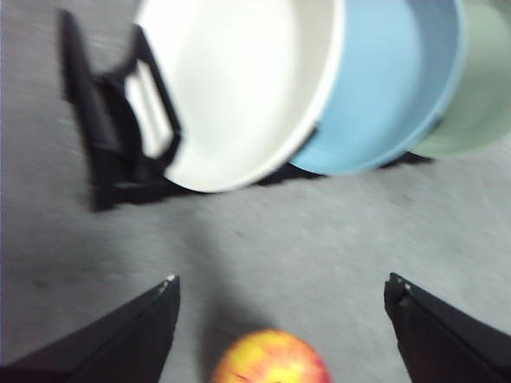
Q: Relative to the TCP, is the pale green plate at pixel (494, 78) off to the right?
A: yes
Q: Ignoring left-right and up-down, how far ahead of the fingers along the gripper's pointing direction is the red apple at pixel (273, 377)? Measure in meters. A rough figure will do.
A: 0.07
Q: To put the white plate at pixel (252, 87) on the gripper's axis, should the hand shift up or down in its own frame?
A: up
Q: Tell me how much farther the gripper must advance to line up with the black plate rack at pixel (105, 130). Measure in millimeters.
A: 138
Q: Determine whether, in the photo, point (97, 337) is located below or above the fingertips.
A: below
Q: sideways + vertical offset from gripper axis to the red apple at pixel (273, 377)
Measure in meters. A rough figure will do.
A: 0.01 to the left, 0.10 down
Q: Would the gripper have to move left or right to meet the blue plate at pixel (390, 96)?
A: right
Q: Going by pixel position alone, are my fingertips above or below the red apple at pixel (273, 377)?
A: above
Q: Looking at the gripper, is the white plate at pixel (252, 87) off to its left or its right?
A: left
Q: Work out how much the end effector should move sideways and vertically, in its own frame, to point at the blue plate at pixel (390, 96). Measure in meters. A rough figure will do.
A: 0.09 to the right, 0.04 up
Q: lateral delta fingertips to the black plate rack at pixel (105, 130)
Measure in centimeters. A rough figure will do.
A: 11 to the left
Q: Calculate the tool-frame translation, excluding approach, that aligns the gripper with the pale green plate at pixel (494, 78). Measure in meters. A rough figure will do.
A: 0.23 to the right, 0.05 up
